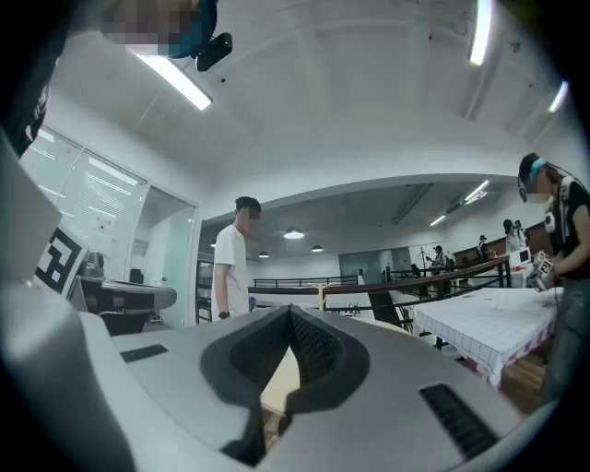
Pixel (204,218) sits two hundred twenty-five centimetres from the camera.
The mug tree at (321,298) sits seventy-one centimetres from the camera.
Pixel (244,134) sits two hundred six centimetres from the camera.
